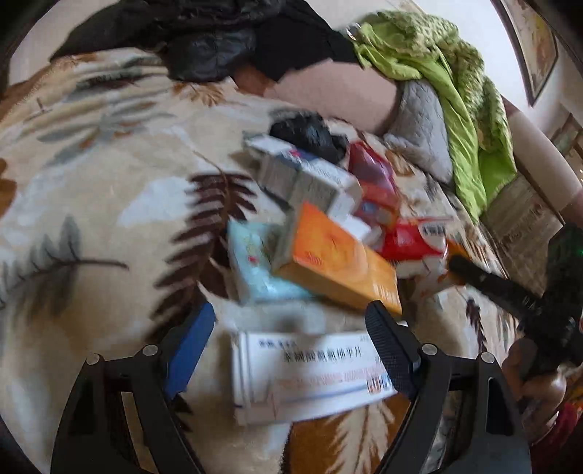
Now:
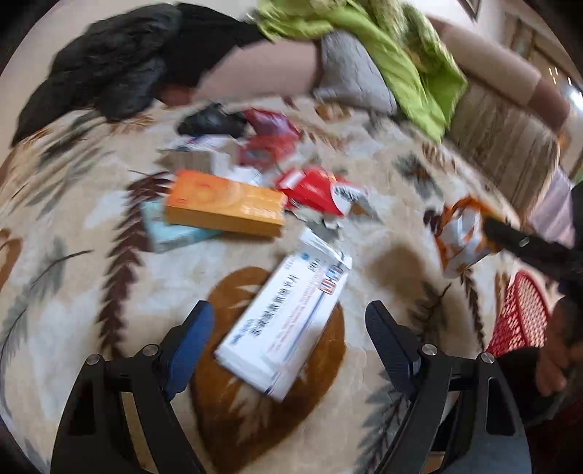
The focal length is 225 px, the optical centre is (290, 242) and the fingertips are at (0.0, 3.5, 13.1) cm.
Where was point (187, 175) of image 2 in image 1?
[313, 215]
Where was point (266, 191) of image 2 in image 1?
[381, 262]
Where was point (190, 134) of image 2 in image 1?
[287, 142]
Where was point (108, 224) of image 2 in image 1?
[159, 229]
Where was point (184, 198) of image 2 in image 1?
[317, 254]
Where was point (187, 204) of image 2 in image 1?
[321, 266]
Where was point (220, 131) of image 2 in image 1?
[322, 154]
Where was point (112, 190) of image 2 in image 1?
[171, 174]
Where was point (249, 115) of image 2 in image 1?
[355, 148]
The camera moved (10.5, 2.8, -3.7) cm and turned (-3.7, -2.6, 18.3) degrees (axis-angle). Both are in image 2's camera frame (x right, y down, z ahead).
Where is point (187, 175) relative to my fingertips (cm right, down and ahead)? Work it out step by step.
Match in image 1: (313, 215)
Lens distortion: too large to triangulate
Estimated depth ≈ 17.4 cm
Right of the camera ≈ -8.9 cm
Down from the camera ≈ -5.8 cm
From the fingertips = (right, down, depth) − fingertips = (-8.9, -5.8, 17.4) − (0.0, 3.5, 13.1) = (-8.9, -9.3, 4.3) cm
Would closing now pinch that exact spot? no
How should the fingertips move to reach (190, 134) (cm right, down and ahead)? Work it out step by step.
Match in image 1: (287, 142)
Lens distortion: too large to triangulate
Estimated depth ≈ 25.2 cm
Right of the camera ≈ -13.2 cm
Down from the camera ≈ -14.3 cm
From the fingertips = (right, down, depth) − fingertips = (-13.2, -14.3, 25.2) − (0.0, 3.5, 13.1) = (-13.2, -17.8, 12.1) cm
Would closing now pinch that exact spot? no
